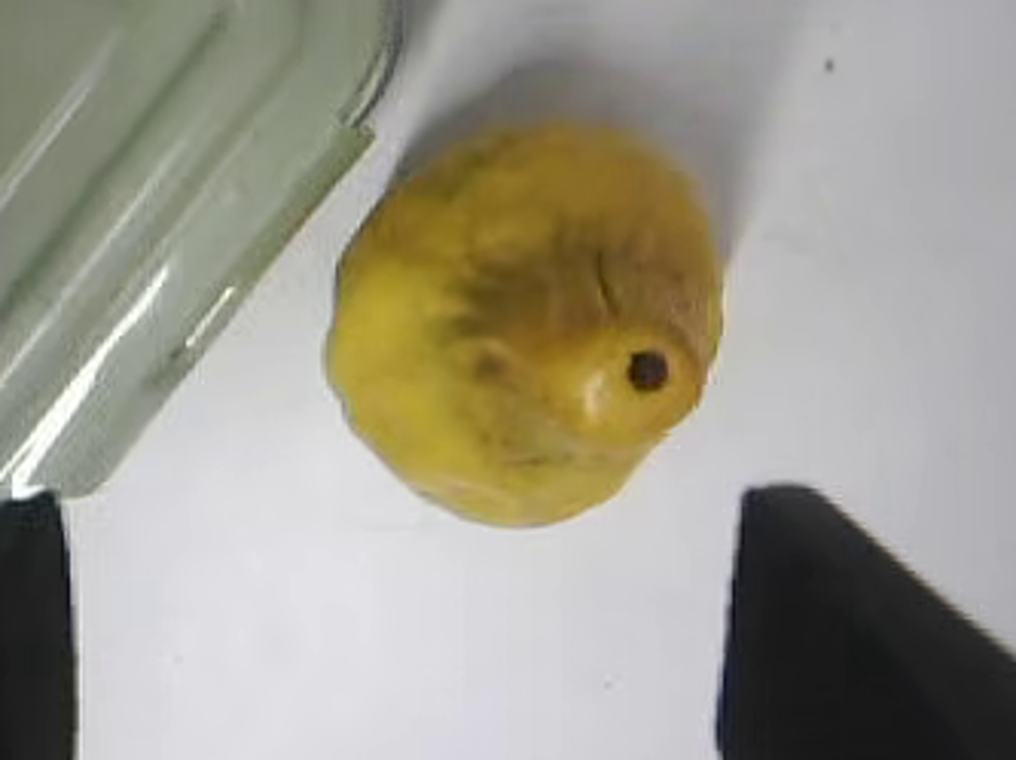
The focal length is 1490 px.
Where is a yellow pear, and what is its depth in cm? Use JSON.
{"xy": [529, 297], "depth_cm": 24.5}
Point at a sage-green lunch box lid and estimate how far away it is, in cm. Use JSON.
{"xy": [74, 59], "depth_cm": 25.1}
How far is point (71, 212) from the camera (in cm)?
25.6
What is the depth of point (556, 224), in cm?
25.8
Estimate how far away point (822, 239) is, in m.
0.310
